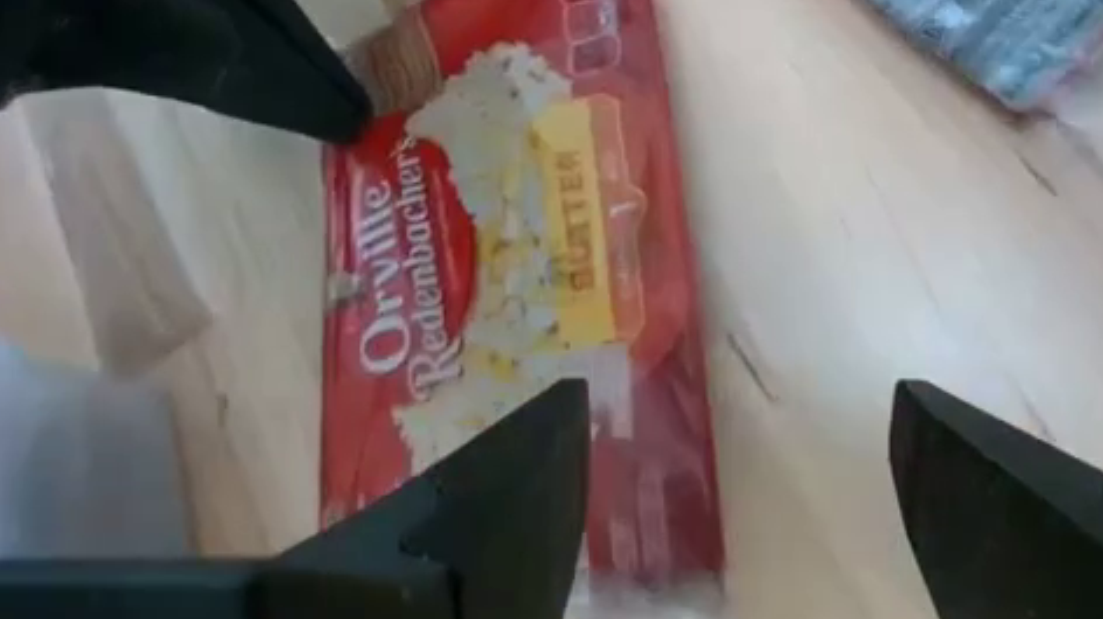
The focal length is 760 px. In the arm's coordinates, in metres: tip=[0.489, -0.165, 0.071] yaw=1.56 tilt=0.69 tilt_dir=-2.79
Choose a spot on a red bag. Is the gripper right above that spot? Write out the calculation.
Red bag: at (442, 230)
Spot straight below the gripper: (796, 443)
Error right in the picture ≈ -0.082 m
Error up in the picture ≈ 0.052 m
Picture right, in the arm's axes = (cos(yaw), sin(yaw)) = (cos(1.56), sin(1.56)) = (0.011, 1.000)
Picture up, in the arm's axes = (-sin(yaw), cos(yaw)) = (-1.000, 0.011)
Move = error right × picture right + error up × picture up = -0.082 × (0.011, 1.000) + 0.052 × (-1.000, 0.011) = (-0.053, -0.081) m
Target = tip + move = (0.489, -0.165) + (-0.053, -0.081) = (0.436, -0.246) m
Distance to move = √((-0.053)² + (-0.081)²) = 0.097 m
Lined up (within 0.02 m)? 0.097 ≥ 0.02, so no
